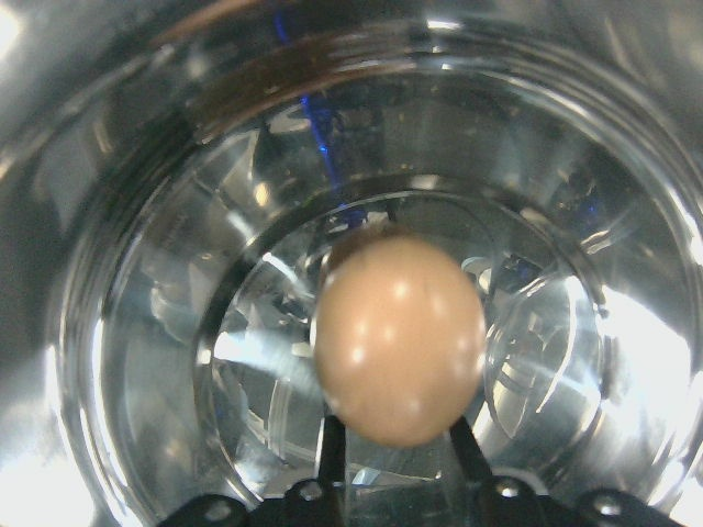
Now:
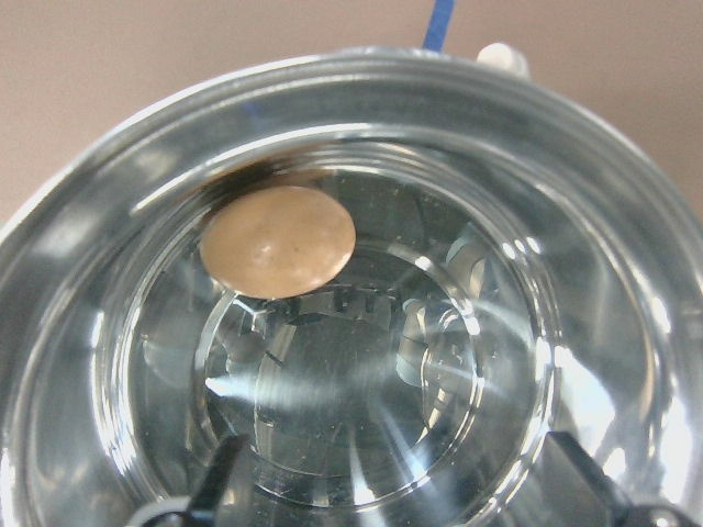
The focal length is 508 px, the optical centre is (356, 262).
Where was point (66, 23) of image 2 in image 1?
out of view
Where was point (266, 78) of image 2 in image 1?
out of view
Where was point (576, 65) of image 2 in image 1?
out of view
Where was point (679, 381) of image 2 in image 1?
out of view
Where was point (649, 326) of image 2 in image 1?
out of view
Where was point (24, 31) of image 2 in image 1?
out of view
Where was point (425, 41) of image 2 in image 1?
out of view
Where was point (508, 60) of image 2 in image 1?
out of view
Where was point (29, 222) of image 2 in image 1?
out of view
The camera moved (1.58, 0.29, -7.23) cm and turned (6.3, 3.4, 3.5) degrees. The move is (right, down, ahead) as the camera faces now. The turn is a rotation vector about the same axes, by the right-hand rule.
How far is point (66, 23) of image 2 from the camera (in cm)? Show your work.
Same point in image 1: out of view, so can't triangulate
Depth by eye ≈ 23.0 cm
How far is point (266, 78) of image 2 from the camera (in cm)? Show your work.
Same point in image 1: out of view, so can't triangulate
Depth by eye ≈ 12.2 cm
